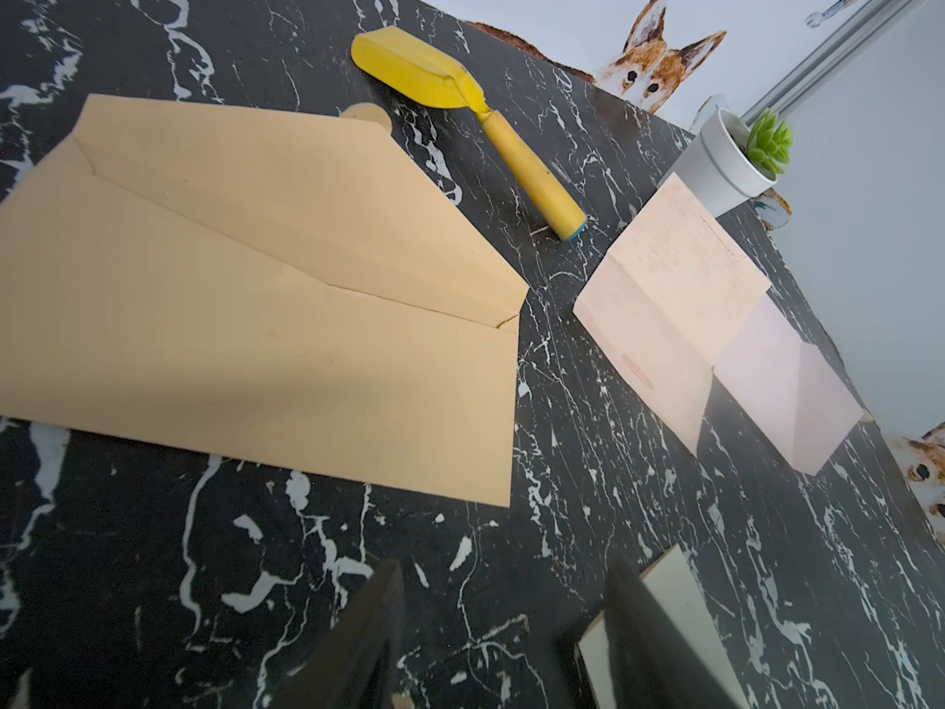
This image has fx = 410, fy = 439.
Prompt: Which one are the fingertips closer to: the yellow shovel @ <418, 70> or the brown envelope @ <226, 285>?
Response: Closest is the brown envelope.

